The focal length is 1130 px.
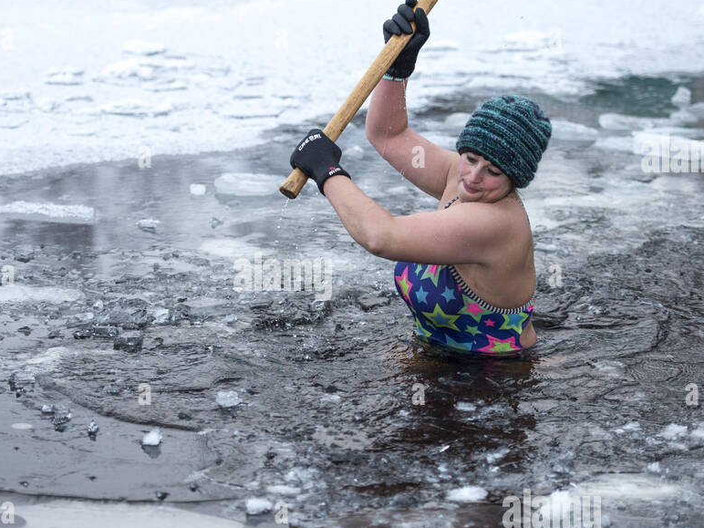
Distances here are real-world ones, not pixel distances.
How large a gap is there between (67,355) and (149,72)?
13.7 ft

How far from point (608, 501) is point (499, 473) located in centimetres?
29

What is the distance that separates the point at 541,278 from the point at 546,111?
2.86 metres

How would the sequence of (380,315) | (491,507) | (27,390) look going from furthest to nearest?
(380,315) → (27,390) → (491,507)

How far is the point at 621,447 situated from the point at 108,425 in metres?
1.46

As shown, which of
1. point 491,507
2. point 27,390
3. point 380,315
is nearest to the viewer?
point 491,507

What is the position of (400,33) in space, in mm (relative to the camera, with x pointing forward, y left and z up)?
(3505, -147, 701)

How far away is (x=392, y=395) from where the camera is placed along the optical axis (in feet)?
11.4

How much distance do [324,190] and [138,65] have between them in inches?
184

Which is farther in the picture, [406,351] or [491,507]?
[406,351]

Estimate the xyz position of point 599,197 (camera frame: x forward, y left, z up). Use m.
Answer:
(5.72, -1.22, 0.33)

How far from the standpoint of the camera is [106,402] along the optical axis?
10.9 feet

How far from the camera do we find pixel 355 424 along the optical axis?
3275 mm

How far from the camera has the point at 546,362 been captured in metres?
3.77

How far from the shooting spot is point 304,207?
5.42 meters

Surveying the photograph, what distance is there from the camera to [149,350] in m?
3.72

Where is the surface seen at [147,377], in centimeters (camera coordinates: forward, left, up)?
(352, 64, -36)

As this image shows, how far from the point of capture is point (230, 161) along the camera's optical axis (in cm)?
594

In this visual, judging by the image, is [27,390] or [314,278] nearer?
[27,390]

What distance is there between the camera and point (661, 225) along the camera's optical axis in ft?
17.5

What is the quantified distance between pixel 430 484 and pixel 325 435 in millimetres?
378

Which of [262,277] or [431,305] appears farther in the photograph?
[262,277]

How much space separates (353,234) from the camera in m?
3.14
